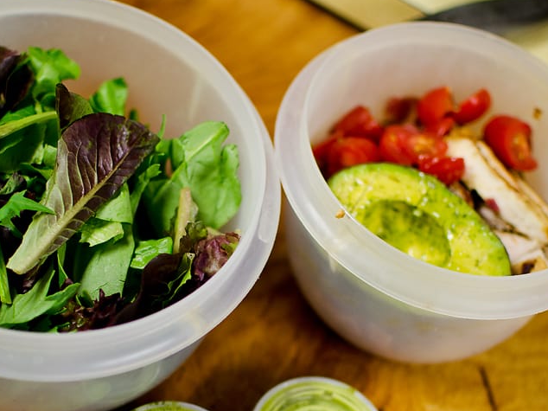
**How long is the sliced avocado please in m? Format: JSON**
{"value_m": 0.088}

**In this image, which is closer: the grilled chicken slice located at (506, 194) or the mixed salad greens? Format: JSON**
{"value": "mixed salad greens"}

